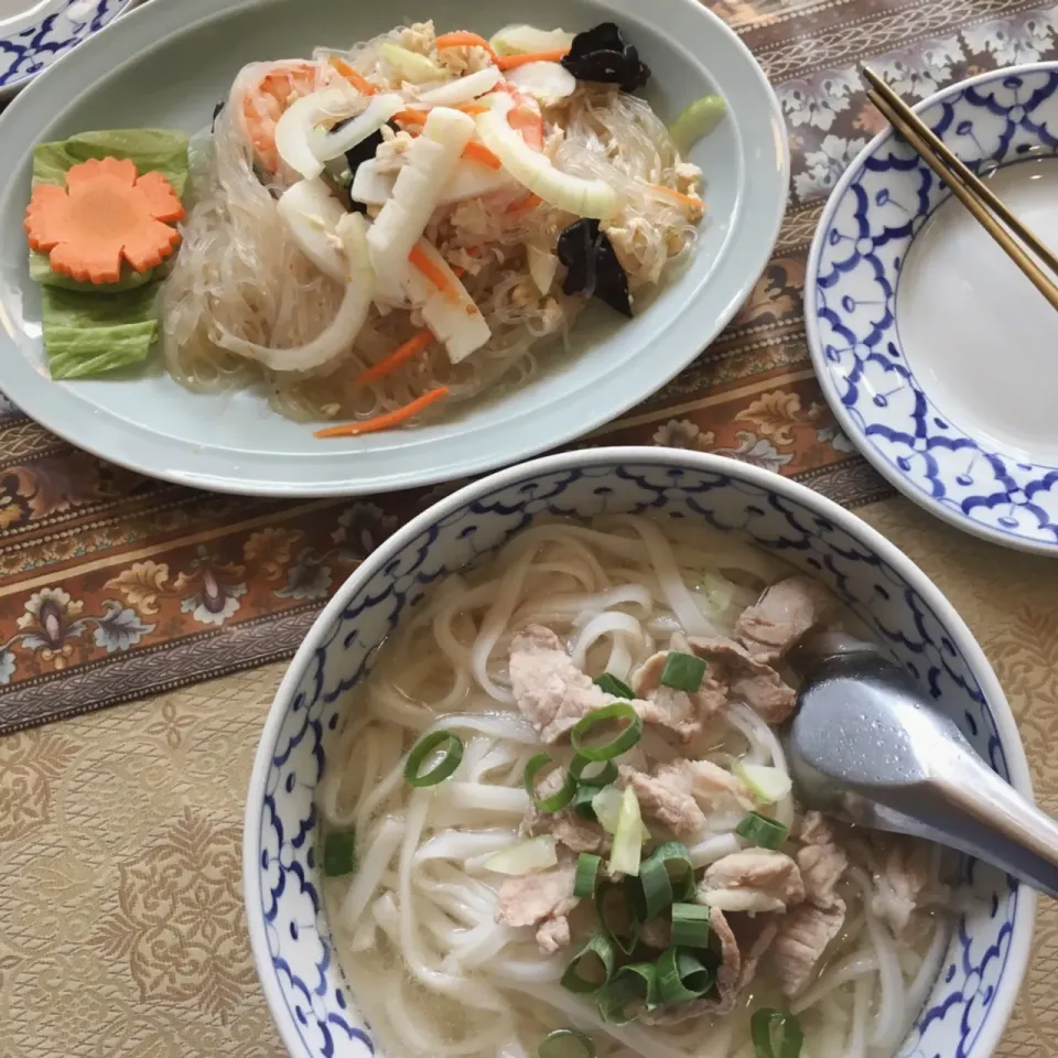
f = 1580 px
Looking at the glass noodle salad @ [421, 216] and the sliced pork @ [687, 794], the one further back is the glass noodle salad.
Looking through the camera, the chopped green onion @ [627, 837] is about 36.1 centimetres away.
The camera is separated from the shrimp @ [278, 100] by 47.3 centimetres.
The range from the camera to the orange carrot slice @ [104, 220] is 46.4 centimetres.
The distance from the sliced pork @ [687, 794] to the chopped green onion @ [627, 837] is 2.1 centimetres.
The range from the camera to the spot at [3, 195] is 46.7 centimetres.
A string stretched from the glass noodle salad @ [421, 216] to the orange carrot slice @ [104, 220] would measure 9.7 centimetres.
